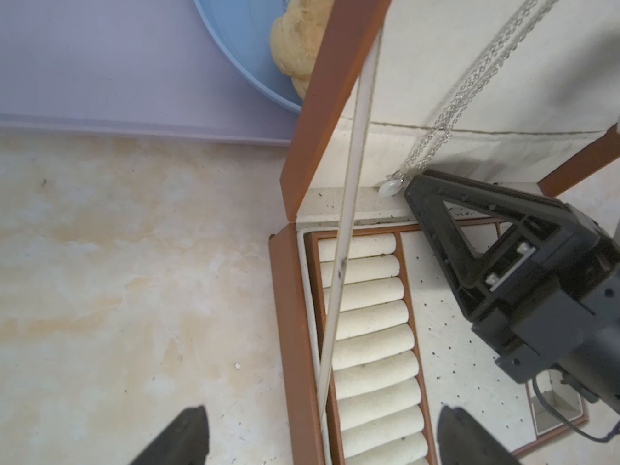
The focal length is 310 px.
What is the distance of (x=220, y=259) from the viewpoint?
0.21 meters

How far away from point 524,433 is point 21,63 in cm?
38.6

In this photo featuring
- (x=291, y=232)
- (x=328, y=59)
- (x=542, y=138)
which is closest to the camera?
(x=328, y=59)

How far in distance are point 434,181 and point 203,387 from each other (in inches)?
7.28

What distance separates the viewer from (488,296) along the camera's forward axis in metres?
0.15

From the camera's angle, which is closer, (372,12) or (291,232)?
(372,12)

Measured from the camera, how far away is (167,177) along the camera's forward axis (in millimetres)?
210

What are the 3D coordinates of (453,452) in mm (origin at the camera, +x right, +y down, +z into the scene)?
(38, 55, 81)

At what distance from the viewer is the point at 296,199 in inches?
6.34

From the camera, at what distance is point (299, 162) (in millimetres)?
153

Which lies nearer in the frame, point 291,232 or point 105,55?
point 291,232

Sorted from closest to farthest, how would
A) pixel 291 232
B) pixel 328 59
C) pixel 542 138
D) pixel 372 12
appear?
pixel 372 12, pixel 328 59, pixel 291 232, pixel 542 138

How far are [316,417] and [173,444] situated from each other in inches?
4.00

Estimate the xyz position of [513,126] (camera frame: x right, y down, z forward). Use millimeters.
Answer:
(116, -57, 176)

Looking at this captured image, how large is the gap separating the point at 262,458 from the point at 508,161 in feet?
0.82

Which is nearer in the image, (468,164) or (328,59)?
(328,59)

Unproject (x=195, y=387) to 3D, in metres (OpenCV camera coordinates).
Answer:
(-0.073, 0.093, 0.196)

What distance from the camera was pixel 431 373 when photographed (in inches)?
7.32

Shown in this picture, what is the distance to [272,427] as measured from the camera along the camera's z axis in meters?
0.21

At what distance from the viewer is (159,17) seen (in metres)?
0.22

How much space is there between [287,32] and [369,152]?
0.354ft

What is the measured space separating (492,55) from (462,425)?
0.431 ft

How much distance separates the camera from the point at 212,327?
205 mm
